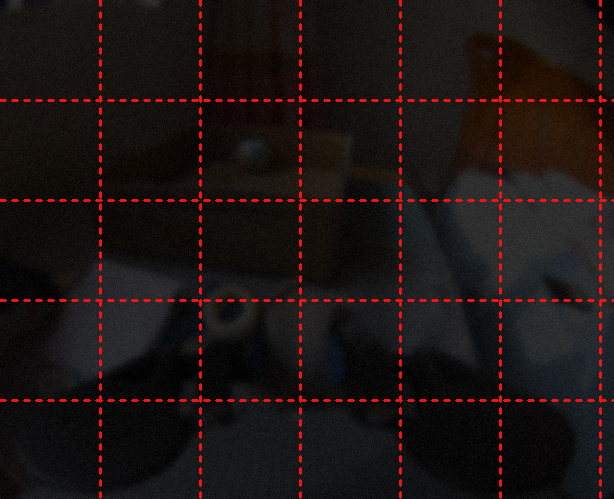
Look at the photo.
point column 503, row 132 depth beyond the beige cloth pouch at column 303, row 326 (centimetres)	67
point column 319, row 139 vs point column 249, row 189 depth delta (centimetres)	20
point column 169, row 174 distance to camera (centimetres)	37
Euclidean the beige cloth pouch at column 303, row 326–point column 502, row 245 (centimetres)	70
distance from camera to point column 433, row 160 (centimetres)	112
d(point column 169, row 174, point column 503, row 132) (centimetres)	113
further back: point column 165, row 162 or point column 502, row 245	point column 502, row 245
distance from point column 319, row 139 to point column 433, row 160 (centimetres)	97
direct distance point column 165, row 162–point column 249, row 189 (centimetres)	24
